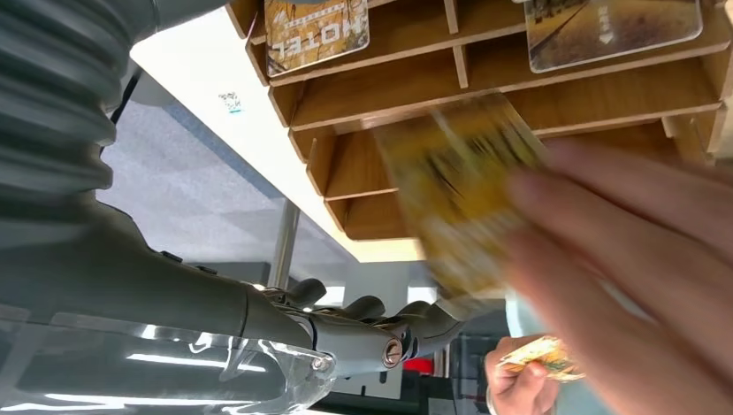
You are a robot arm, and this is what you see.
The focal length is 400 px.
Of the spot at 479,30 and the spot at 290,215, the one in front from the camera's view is the spot at 479,30.
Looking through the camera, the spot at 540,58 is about 16 cm away.
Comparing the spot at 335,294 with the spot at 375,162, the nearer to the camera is the spot at 375,162.
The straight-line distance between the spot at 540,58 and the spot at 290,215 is 144 cm.
